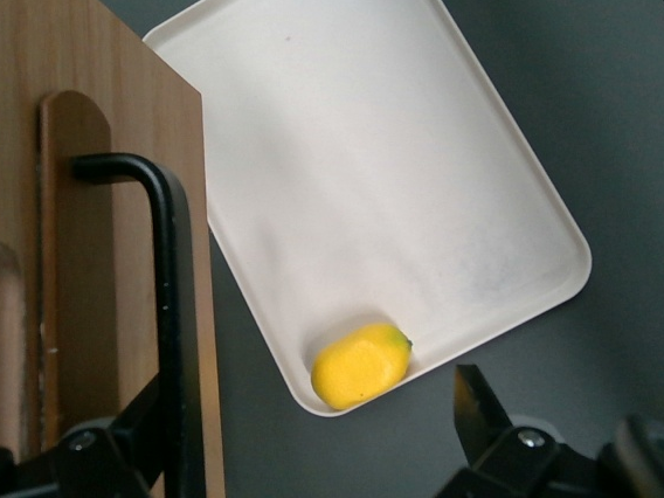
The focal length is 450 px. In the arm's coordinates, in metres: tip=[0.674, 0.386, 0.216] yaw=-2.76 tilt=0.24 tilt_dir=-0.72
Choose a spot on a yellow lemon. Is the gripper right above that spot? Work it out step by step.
Yellow lemon: pixel (360, 367)
Going straight down, the gripper lands at: (367, 304)
Offset right in the picture: about -0.004 m
Offset up in the picture: about -0.042 m
Picture right, in the arm's axes = (cos(yaw), sin(yaw)) = (cos(-2.76), sin(-2.76)) = (-0.928, -0.372)
Picture up, in the arm's axes = (-sin(yaw), cos(yaw)) = (0.372, -0.928)
Move = offset right * picture right + offset up * picture up = -0.004 * (-0.928, -0.372) + (-0.042) * (0.372, -0.928) = (-0.012, 0.040) m
New position = tip + move = (0.674, 0.386) + (-0.012, 0.040) = (0.662, 0.426) m
Length of the move = sqrt((-0.012)^2 + 0.040^2) = 0.042 m
Lined up (within 0.02 m)? 0.042 >= 0.02, so no
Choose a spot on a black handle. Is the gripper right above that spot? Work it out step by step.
Black handle: pixel (172, 323)
Going straight down, the gripper lands at: (367, 304)
Offset right in the picture: about -0.034 m
Offset up in the picture: about 0.022 m, ignoring height (the point only appears below the landing spot because of the viewpoint)
Picture right, in the arm's axes = (cos(yaw), sin(yaw)) = (cos(-2.76), sin(-2.76)) = (-0.928, -0.372)
Picture up, in the arm's axes = (-sin(yaw), cos(yaw)) = (0.372, -0.928)
Move = offset right * picture right + offset up * picture up = -0.034 * (-0.928, -0.372) + 0.022 * (0.372, -0.928) = (0.040, -0.008) m
New position = tip + move = (0.674, 0.386) + (0.040, -0.008) = (0.714, 0.378) m
Length of the move = sqrt(0.040^2 + (-0.008)^2) = 0.041 m
Lined up (within 0.02 m)? 0.041 >= 0.02, so no
